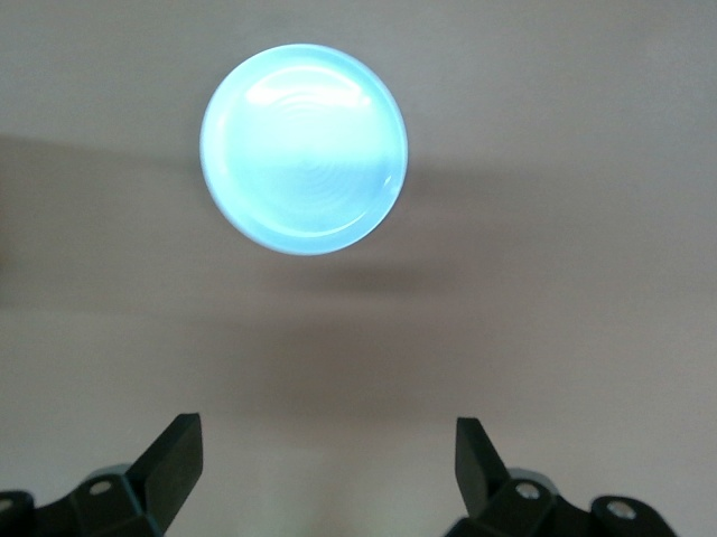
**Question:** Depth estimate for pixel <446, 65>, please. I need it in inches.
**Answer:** 15.1

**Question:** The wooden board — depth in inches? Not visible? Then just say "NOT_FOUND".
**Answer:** NOT_FOUND

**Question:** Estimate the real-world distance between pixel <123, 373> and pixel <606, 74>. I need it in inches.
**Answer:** 23.0

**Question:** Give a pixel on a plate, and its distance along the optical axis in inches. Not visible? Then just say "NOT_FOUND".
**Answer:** <304, 149>, 16.0 inches

